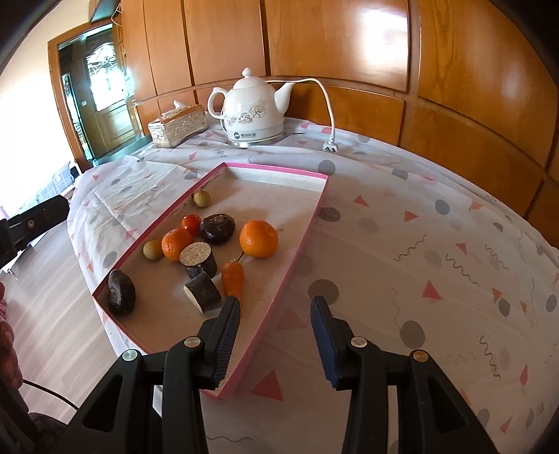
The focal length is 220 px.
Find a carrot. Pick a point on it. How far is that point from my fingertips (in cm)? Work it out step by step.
Where the fingertips would meet: at (276, 302), depth ≈ 12.9 cm
Carrot: at (233, 278), depth ≈ 19.9 cm
Ahead = object depth − fingertip depth = 19.9 − 12.9 = 7.0 cm
Right of the fingertips ≈ -4.0 cm
Down from the fingertips ≈ -0.4 cm
Distance = √(ahead² + right² + down²) = √(7.0² + (-4.0)² + (-0.4)²) = 8.1 cm
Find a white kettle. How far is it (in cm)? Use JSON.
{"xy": [253, 108], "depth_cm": 40.9}
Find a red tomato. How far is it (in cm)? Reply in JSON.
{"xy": [191, 224], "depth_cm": 25.3}
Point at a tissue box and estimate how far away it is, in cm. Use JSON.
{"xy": [178, 126], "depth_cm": 54.6}
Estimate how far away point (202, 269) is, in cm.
20.6
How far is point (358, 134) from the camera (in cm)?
43.2
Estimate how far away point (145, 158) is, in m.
0.529
